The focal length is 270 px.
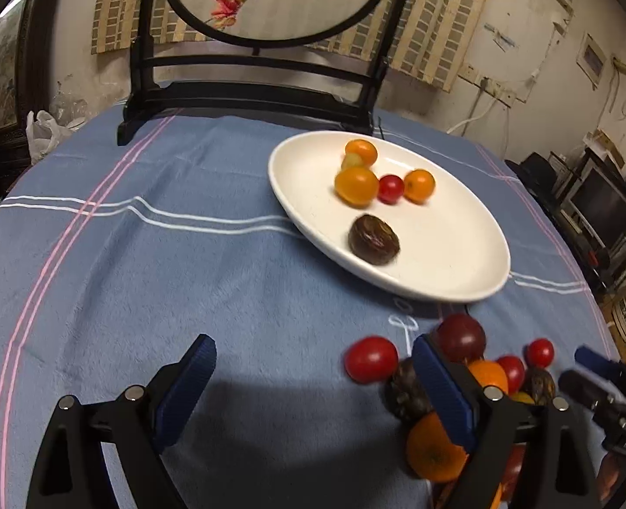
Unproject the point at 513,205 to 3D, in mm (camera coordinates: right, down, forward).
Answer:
(378, -98, 399)

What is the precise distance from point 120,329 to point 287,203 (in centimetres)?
13.7

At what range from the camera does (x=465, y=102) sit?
0.90m

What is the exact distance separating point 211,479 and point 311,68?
1.394 feet

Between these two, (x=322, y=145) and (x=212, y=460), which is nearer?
(x=212, y=460)

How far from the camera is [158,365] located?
12.2cm

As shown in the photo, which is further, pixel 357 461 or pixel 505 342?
pixel 505 342

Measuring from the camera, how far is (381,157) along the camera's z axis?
1.077 ft

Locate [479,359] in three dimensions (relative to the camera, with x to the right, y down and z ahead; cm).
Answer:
(10.7, 6.6, 13.9)

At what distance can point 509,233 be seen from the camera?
0.33 metres

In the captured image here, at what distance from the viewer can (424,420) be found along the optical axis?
11.4 cm

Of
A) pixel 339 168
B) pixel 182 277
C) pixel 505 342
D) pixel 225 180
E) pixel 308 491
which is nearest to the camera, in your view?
pixel 308 491

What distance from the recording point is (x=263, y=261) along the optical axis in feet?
0.62

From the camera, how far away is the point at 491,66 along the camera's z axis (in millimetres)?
756

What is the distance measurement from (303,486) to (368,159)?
0.30 m

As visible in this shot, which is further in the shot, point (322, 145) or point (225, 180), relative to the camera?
point (322, 145)

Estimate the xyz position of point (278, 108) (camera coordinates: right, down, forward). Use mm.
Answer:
(-49, -210, 343)

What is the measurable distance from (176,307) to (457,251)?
252mm

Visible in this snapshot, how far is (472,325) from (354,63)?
1.03 metres

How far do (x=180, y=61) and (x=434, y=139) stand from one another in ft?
1.68

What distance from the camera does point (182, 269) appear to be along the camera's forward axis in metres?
0.17

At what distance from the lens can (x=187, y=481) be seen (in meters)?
0.08

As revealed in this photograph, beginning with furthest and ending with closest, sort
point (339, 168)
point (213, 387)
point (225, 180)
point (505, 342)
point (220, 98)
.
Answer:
point (220, 98)
point (339, 168)
point (225, 180)
point (505, 342)
point (213, 387)
